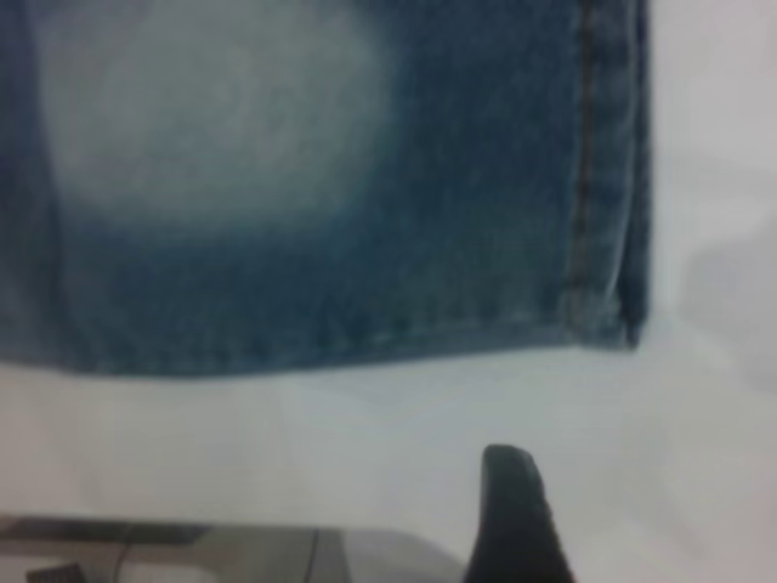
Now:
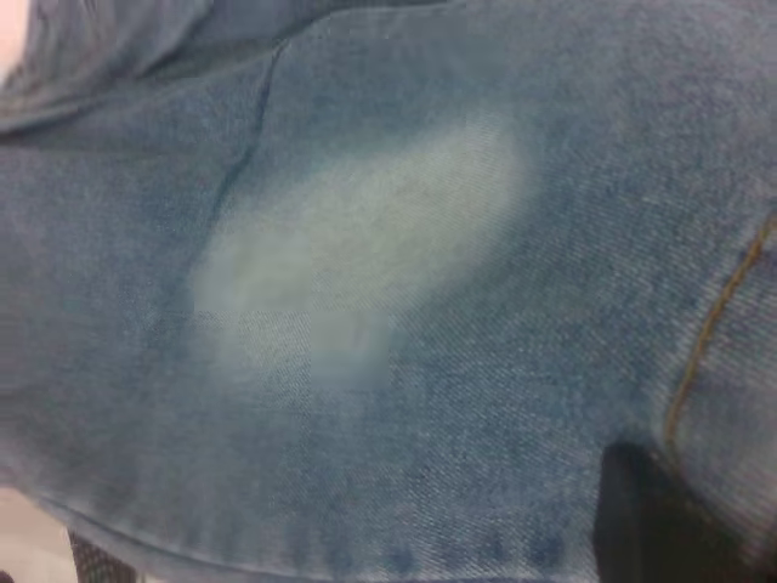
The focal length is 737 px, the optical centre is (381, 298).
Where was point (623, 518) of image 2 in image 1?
on the gripper
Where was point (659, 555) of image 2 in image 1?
on the gripper
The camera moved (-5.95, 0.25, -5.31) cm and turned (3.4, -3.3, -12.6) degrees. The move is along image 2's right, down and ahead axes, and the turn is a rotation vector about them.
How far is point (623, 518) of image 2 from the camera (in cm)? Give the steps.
In image 1: it moves with the camera, so can't triangulate
Depth by eye ≈ 10.5 cm
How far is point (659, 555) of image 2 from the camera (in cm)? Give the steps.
In image 1: it moves with the camera, so can't triangulate
Depth by eye ≈ 9.0 cm
